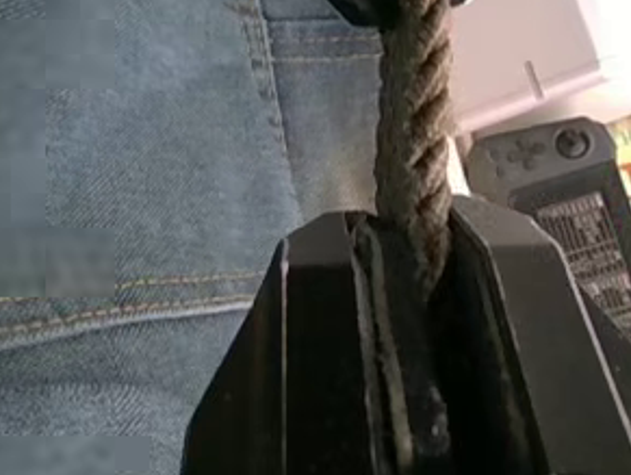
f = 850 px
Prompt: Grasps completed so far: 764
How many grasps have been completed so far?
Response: 764 grasps

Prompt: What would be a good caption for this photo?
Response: A dark gripper meets a twisted rope above faded blue denim.

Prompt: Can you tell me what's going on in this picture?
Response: A close-up view shows a thick, twisted brown-grey rope at the black jaws of a gripper, with blue denim on the left and a dark handheld device with a thumbstick and directional pad on the right.

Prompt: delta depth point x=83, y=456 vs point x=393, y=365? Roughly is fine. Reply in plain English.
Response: By about 8 cm.

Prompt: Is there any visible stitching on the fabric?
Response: Yes, there is.

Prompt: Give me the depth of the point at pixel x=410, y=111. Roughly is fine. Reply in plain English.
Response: 8 cm or so.

